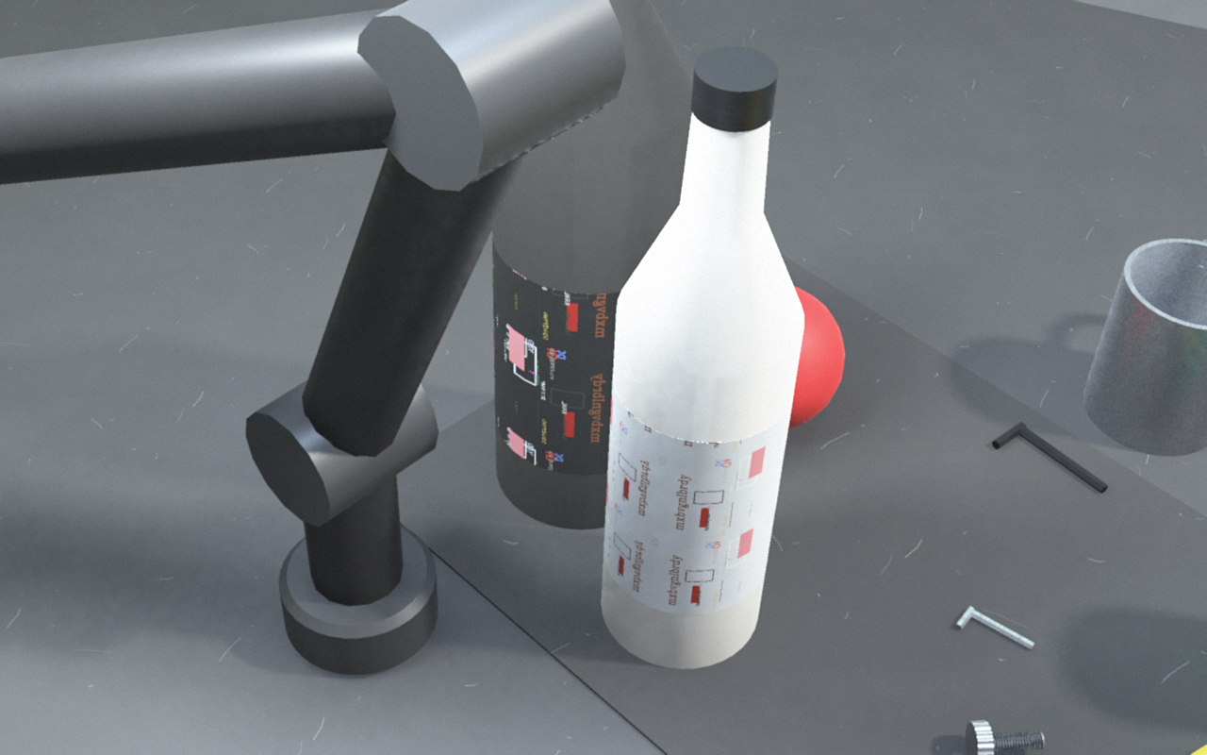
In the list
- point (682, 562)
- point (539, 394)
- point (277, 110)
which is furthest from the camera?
point (539, 394)

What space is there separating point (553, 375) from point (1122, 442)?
33.2 cm

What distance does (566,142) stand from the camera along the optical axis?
2.150ft

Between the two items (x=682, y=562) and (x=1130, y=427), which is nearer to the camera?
(x=682, y=562)

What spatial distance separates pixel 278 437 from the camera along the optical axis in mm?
659

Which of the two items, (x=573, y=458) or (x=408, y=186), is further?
(x=573, y=458)

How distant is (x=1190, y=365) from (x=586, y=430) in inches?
12.41

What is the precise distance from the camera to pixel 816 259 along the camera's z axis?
98.2 cm

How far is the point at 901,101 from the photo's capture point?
43.81 inches

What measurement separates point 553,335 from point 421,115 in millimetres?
264

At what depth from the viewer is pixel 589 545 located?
80.6 centimetres

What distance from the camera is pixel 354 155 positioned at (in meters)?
1.04

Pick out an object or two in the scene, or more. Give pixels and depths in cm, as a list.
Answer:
- mug (1155, 353): 82.8 cm
- hex key (992, 626): 77.4 cm

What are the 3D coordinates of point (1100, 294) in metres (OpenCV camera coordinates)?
(0.298, -0.049, 0.967)

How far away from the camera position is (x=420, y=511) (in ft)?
2.69

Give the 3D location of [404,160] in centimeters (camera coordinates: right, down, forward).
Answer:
(-6.1, -6.6, 49.0)

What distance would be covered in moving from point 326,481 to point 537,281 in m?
0.13

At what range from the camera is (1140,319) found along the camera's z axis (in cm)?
82.6
